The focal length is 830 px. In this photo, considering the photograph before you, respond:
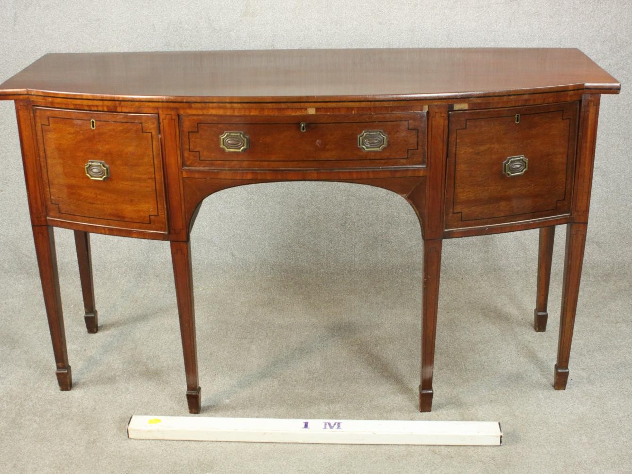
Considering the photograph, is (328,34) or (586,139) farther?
(328,34)

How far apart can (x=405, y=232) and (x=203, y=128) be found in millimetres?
1318

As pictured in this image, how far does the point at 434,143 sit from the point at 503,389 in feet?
2.86

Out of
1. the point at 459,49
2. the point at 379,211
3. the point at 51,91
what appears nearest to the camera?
the point at 51,91

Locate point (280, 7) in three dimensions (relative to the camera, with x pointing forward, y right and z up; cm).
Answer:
(294, -12, 82)

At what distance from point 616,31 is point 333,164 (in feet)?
4.61

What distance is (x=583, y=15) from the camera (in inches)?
115

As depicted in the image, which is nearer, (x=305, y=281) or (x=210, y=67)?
(x=210, y=67)

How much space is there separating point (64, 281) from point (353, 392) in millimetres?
1381

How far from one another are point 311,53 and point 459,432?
1.24 m

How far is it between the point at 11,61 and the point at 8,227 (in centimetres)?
66

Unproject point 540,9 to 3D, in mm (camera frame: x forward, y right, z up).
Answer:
(2927, 792, 803)

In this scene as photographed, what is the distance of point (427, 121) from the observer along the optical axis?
6.92ft

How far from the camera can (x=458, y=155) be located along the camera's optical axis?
215 centimetres

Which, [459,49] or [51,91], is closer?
[51,91]

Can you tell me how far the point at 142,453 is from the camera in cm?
230

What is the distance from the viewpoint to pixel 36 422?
2.43 m

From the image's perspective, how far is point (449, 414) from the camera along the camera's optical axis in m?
2.45

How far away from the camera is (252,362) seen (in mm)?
2717

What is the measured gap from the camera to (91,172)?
2225mm

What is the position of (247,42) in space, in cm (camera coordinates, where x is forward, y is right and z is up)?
(297, -24, 70)

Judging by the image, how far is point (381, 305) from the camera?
305 cm

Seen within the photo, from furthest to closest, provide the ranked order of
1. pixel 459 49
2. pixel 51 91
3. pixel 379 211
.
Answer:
pixel 379 211 → pixel 459 49 → pixel 51 91
